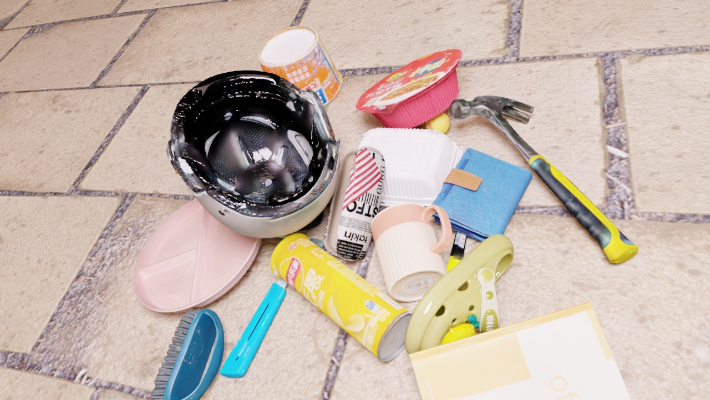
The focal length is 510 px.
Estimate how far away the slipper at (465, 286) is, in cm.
60.7
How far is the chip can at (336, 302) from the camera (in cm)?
67.5
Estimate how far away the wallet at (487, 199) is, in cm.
72.2
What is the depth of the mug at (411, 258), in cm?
66.8
